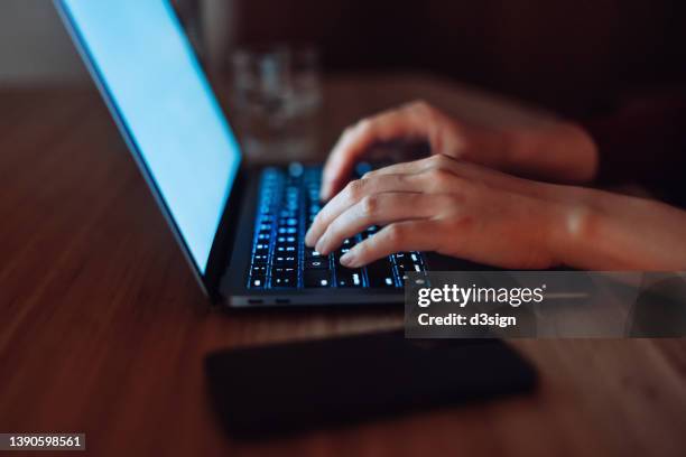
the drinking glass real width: 80 millimetres
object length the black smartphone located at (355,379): 152 millimetres
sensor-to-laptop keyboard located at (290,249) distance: 554 millimetres
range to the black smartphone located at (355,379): 456 millimetres
